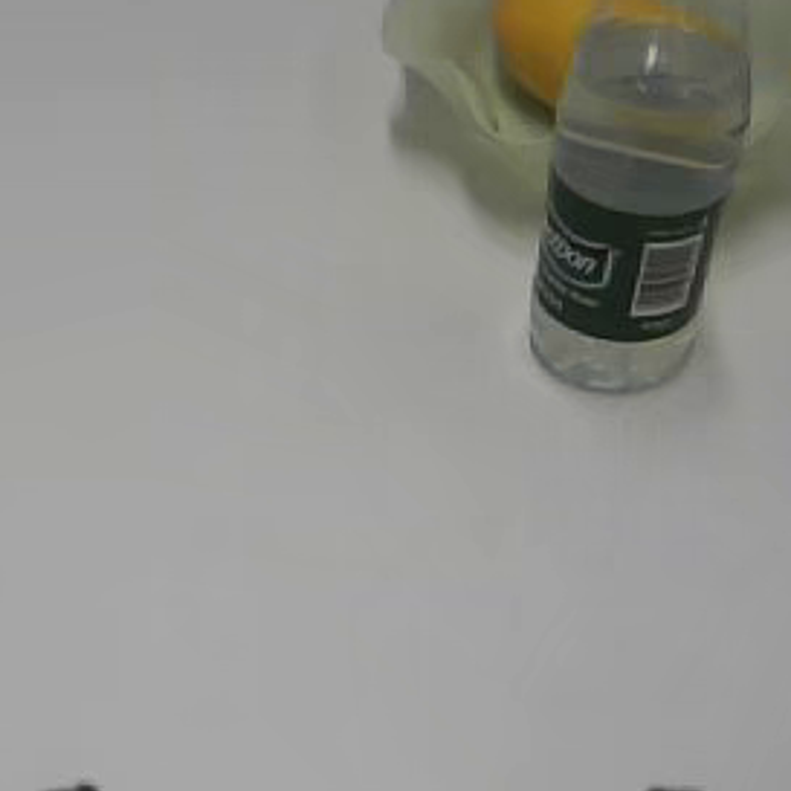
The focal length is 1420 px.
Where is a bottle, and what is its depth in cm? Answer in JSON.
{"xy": [656, 97], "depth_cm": 41.9}
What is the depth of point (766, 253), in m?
0.553
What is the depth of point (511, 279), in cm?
54.0
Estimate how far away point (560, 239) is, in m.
0.466
